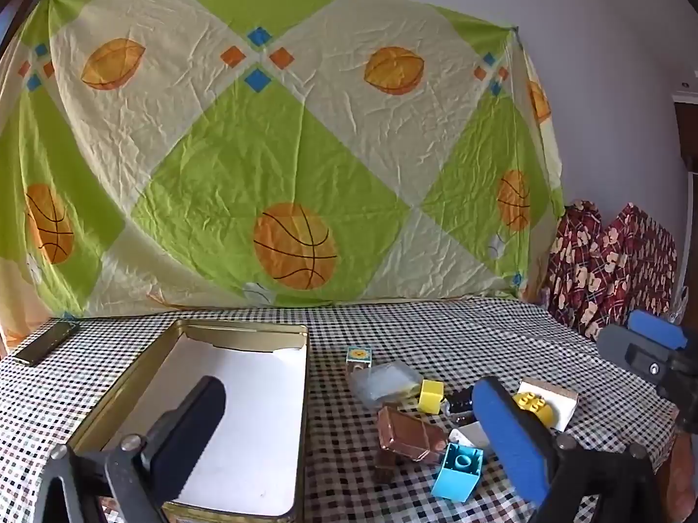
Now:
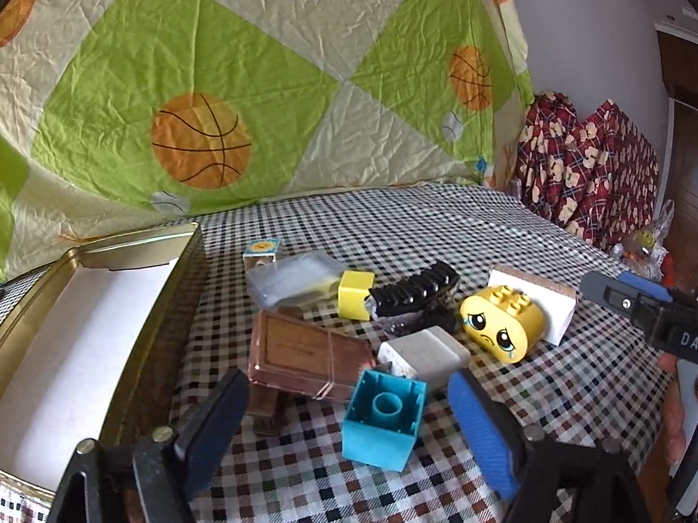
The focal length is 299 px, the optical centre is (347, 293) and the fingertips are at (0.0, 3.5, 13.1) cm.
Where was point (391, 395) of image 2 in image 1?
[464, 456]
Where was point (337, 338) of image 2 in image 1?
[426, 425]
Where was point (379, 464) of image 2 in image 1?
[451, 497]
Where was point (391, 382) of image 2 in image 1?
[464, 449]
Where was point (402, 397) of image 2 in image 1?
[470, 457]
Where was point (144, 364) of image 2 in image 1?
[304, 434]
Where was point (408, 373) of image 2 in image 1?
[470, 445]
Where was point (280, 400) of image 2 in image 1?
[395, 461]
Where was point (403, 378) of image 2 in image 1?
[470, 447]
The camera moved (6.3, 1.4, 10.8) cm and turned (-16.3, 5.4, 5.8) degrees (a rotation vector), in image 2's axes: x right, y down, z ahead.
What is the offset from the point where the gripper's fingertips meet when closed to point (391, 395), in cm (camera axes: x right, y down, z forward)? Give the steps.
Match in image 1: (464, 456)
Lens distortion: too large to triangulate
Depth ≈ 12.7 cm
Right of the camera ≈ 1.9 cm
Down from the camera ≈ 4.6 cm
Offset = (right, down, depth) − fingertips = (1.9, 4.6, 12.7) − (0.0, 3.5, 13.1) = (1.9, 1.1, -0.4) cm
Would closing now pinch that exact spot? yes
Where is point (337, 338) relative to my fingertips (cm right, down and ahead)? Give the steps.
Match in image 1: (426, 425)
Lens distortion: too large to triangulate
Depth ≈ 17.6 cm
Right of the camera = (x − centre x) × depth ÷ focal length = (337 − 347) × 17.6 ÷ 299 = -0.6 cm
Down from the camera = (y − centre y) × depth ÷ focal length = (338 − 293) × 17.6 ÷ 299 = 2.6 cm
Offset = (right, down, depth) − fingertips = (-0.6, 2.6, 17.6) − (0.0, 3.5, 13.1) = (-0.6, -0.9, 4.5) cm
Would closing now pinch that exact spot? no
